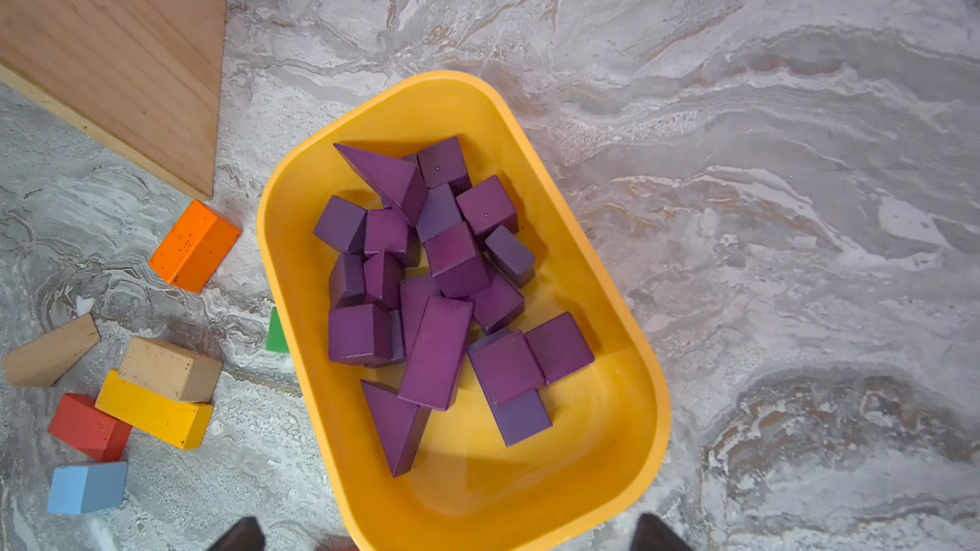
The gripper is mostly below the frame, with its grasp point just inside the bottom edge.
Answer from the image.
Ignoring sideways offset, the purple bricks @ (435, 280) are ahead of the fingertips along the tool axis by six inches.
